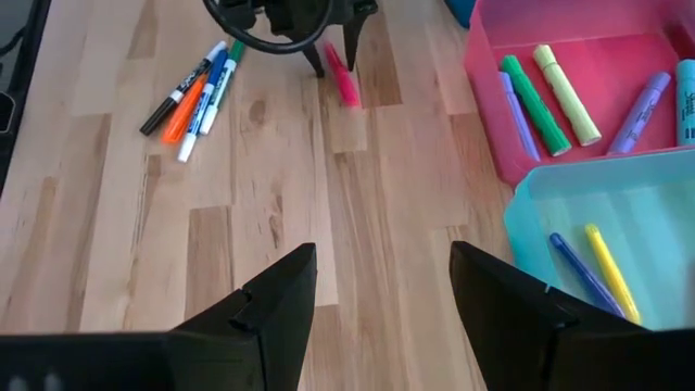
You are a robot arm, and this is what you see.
[request] If the blue marker located at column 199, row 114 were turned to face toward the pink marker located at column 349, row 91, which way would it face in the image, left or right?
[reply] right
[request] Suppose the black marker located at column 172, row 101 is dragged straight away from the pink marker located at column 349, row 91. Which way does it move in the camera's view, left or right?
[reply] left
[request] Is there more horizontal room between the blue marker located at column 199, row 114 and the left edge of the photo than between it and the right edge?
[reply] no
[request] Would at least one of these be false in the camera view: 'the orange marker located at column 177, row 125 is left of the gripper', 'the gripper is right of the orange marker located at column 177, row 125'?
[reply] no
